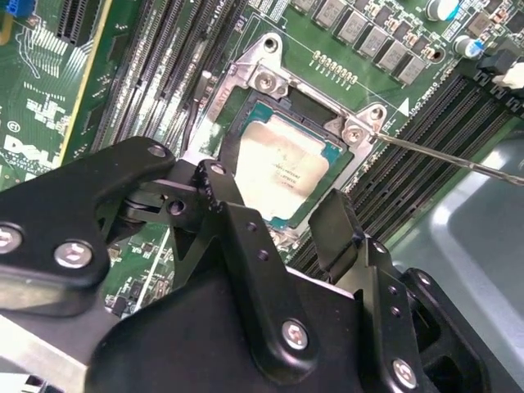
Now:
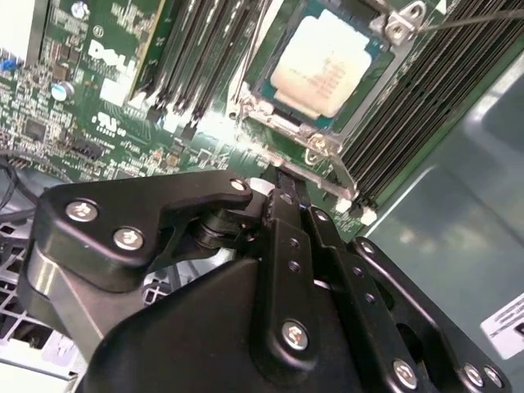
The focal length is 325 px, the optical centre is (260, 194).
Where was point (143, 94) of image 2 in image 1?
hidden
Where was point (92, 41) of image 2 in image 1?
[8, 136]
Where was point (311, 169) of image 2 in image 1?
hidden
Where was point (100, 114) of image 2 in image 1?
hidden
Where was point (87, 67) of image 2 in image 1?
[5, 161]
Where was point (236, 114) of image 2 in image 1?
hidden
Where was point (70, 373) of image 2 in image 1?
out of view
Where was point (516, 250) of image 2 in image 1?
out of view
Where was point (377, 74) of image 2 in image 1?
[335, 175]
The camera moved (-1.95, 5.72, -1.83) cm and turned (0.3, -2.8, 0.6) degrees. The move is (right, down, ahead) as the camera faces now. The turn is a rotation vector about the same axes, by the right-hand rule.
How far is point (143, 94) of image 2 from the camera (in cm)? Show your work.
Same point in image 1: hidden, so can't triangulate
Depth: about 17.0 cm
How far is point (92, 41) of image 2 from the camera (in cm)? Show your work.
Same point in image 1: (8, 136)
Lens distortion: small
Corrected for the turn = (8, 136) rotated by (-0.3, 2.8, -0.6) degrees = (32, 142)
Shift in y = 142 - 41 = 101 px
Pixels from centre = 142 - 194 = -52 px
Depth = (focal length * move down - pixels from centre * move ahead) / shift = (325 * 5.72 - (-52) * (-1.83)) / 101 = (1859 - 95.16) / 101 = 1763.84 / 101 = 17.5 cm
